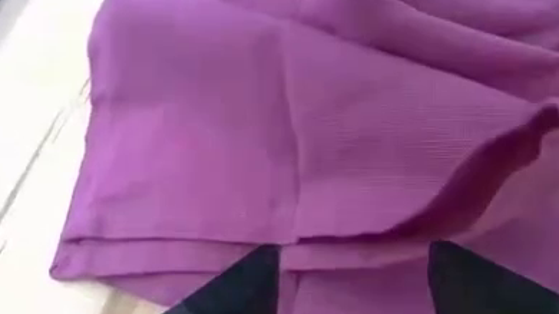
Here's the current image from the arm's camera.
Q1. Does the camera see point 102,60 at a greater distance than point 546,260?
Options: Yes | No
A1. Yes

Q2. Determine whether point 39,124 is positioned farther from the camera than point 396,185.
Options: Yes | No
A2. Yes

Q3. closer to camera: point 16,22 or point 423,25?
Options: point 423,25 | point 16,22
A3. point 423,25

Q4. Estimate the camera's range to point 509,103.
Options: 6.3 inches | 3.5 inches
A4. 6.3 inches

